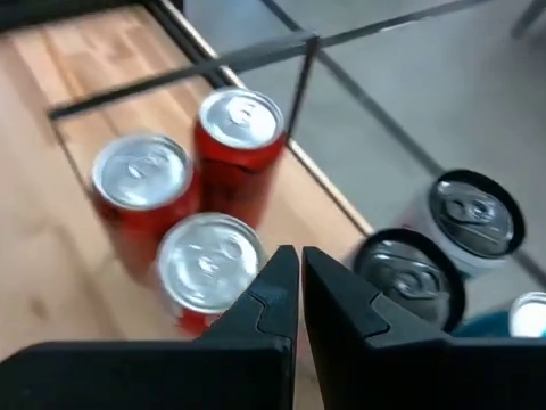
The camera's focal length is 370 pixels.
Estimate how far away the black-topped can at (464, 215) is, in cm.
18.0
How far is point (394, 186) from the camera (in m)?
1.563
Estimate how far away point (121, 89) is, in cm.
22.3
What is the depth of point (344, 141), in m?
1.646
